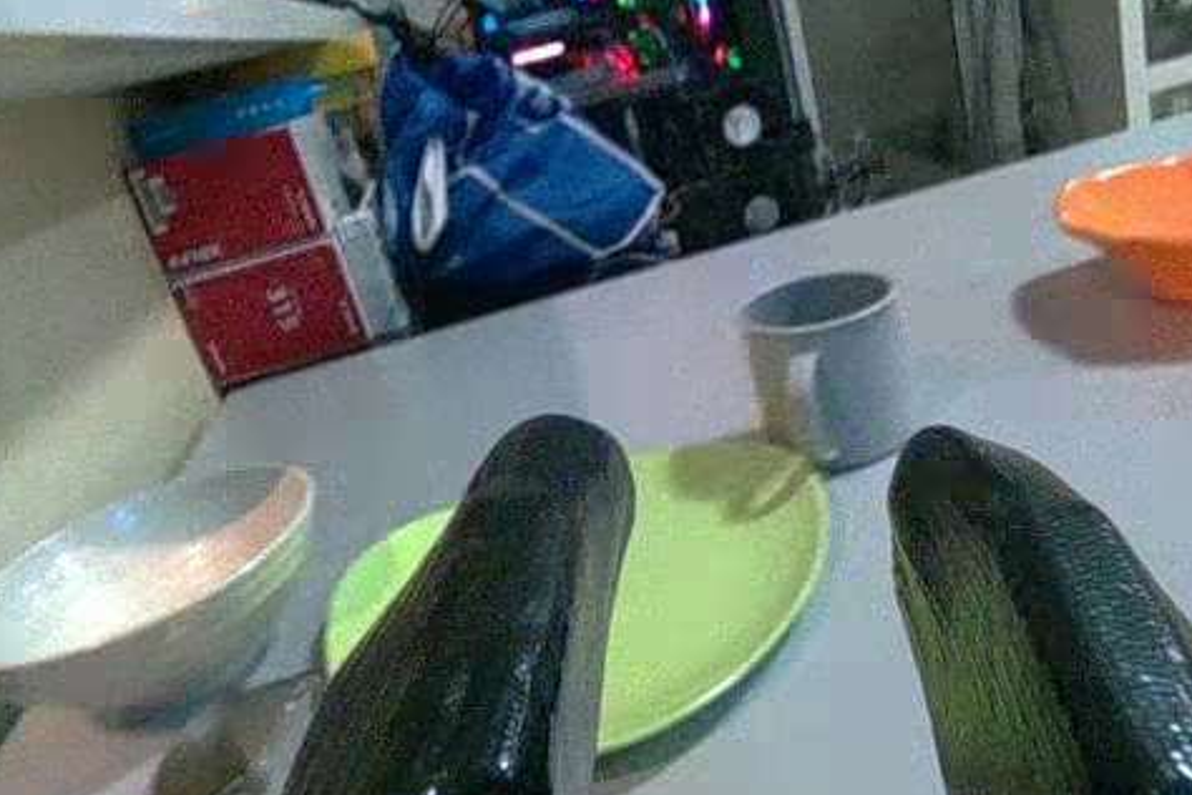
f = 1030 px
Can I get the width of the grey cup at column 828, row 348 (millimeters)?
73 millimeters.
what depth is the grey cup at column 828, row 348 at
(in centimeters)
47 centimeters.
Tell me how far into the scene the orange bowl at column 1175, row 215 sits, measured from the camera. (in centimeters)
65 centimeters.
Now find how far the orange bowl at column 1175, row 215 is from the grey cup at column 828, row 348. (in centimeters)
32 centimeters.
